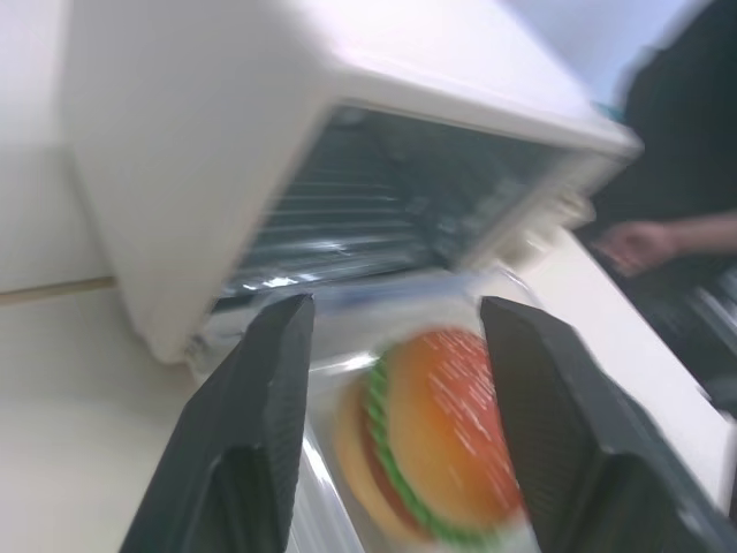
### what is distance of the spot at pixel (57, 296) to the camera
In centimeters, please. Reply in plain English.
From the lens, the spot at pixel (57, 296) is about 20.8 centimeters away.

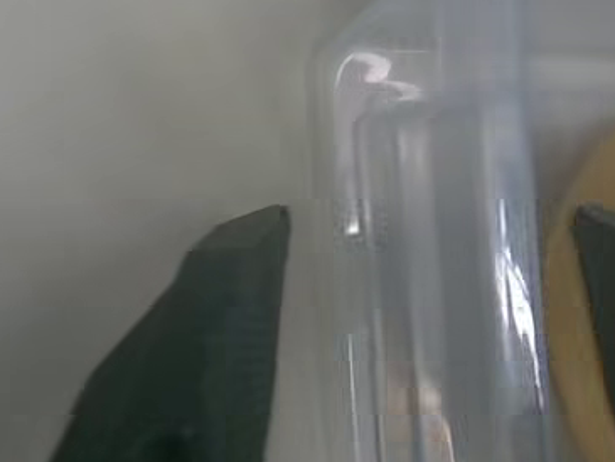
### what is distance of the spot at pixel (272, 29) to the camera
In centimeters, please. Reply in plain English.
From the lens, the spot at pixel (272, 29) is about 11.5 centimeters away.

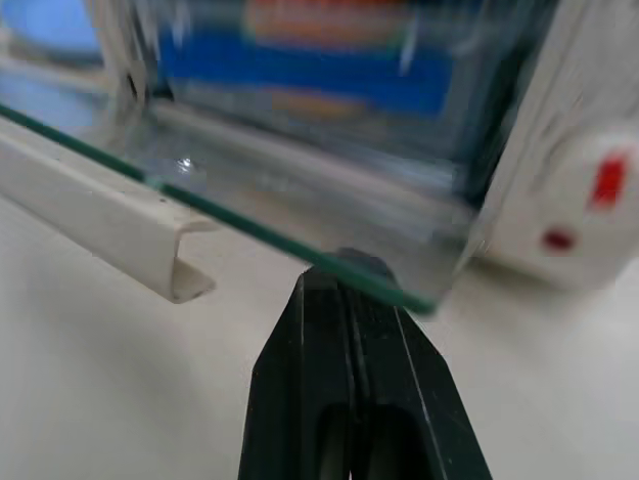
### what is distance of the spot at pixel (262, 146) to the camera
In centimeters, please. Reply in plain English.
From the lens, the spot at pixel (262, 146) is about 22.7 centimeters away.

